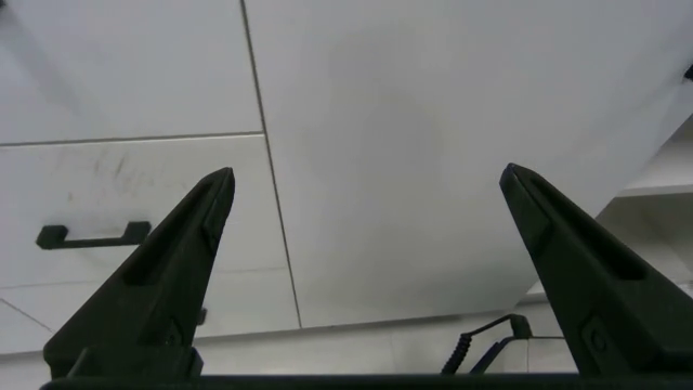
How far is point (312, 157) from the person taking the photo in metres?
0.314

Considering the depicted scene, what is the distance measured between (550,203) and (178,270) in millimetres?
103

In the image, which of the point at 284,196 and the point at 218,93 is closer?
the point at 218,93

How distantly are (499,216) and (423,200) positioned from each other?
10.5 centimetres

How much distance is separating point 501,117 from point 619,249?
0.796 feet

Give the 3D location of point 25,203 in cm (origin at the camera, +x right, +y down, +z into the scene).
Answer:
(-30.2, 0.3, 33.3)

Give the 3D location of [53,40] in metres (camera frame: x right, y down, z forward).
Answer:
(-0.187, -0.103, 0.226)

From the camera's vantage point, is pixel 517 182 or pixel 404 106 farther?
pixel 404 106

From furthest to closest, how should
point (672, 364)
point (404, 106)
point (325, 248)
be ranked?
point (325, 248) → point (404, 106) → point (672, 364)

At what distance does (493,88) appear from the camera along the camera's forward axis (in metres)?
0.279

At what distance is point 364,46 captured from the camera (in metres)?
0.244

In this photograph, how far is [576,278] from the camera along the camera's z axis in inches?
3.42

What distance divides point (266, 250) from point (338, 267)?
0.096 meters

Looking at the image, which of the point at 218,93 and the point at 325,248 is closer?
the point at 218,93

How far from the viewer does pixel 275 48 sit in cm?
23.8

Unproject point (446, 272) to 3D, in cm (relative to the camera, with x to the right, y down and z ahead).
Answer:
(14.5, 10.2, 49.5)

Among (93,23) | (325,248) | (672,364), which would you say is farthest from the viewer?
(325,248)

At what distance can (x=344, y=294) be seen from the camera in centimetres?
51.2

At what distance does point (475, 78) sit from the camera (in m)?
0.271

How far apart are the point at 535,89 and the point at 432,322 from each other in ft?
1.823

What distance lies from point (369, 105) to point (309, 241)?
0.185m

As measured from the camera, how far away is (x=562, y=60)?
267mm

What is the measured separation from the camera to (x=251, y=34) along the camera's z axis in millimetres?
230
